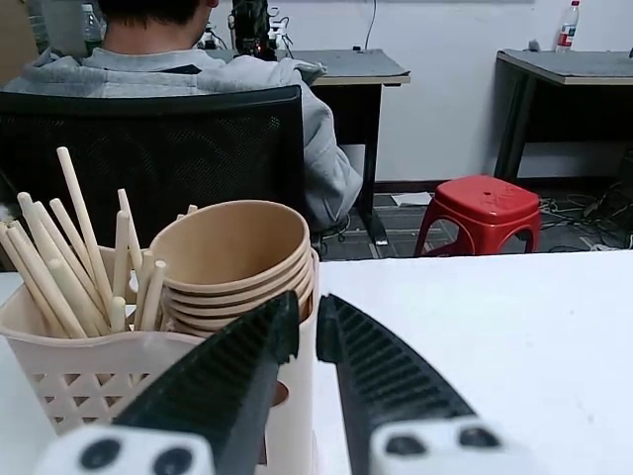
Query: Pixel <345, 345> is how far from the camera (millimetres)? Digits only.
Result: 112
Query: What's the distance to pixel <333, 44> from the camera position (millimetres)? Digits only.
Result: 1895
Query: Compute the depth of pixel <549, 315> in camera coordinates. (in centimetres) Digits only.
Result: 43.9
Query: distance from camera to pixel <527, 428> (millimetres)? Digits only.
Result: 331
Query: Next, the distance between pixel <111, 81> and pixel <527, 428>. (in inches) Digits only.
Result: 22.3
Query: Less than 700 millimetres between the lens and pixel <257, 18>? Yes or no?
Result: No
